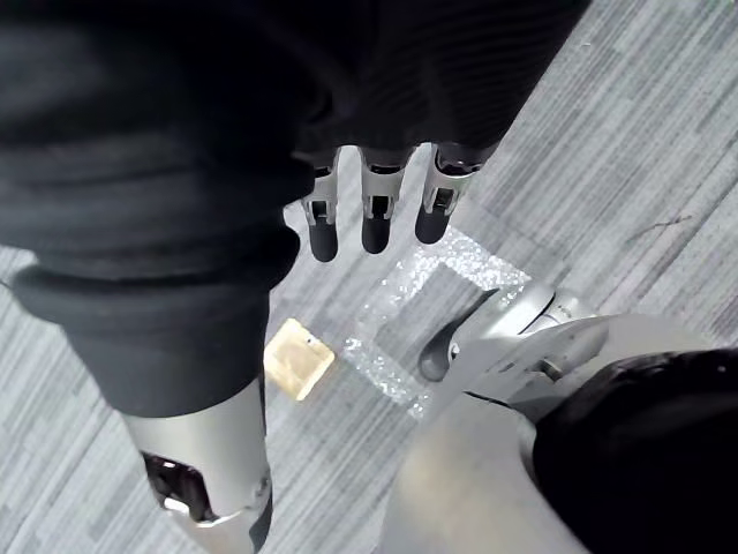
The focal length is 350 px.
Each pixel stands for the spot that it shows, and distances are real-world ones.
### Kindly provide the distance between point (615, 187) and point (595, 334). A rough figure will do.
~19 inches

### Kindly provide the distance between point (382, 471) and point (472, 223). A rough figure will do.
~17 inches

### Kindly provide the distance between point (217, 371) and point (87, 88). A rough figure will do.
~2 inches

